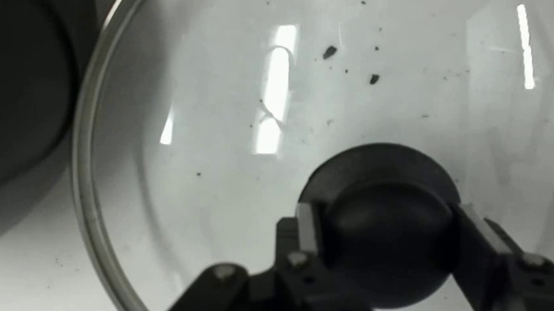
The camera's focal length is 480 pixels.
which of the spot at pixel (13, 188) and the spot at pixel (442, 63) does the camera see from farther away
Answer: The spot at pixel (442, 63).
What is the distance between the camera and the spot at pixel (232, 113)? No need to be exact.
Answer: 23 cm.
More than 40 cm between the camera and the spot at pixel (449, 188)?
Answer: No.
